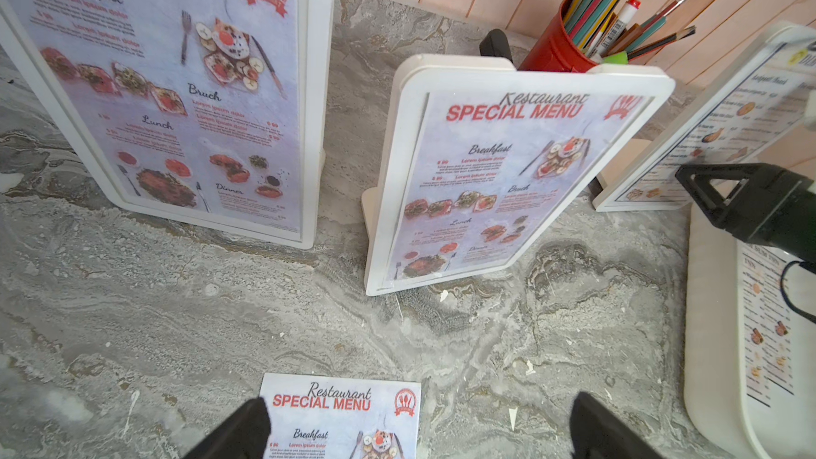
Q1. Along the approach direction, how far must the gripper still advance to reach the red pencil cup at 555,55? No need to be exact.
A1. approx. 31 centimeters

Q2. is the gripper right of the red pencil cup at 555,55
A2. no

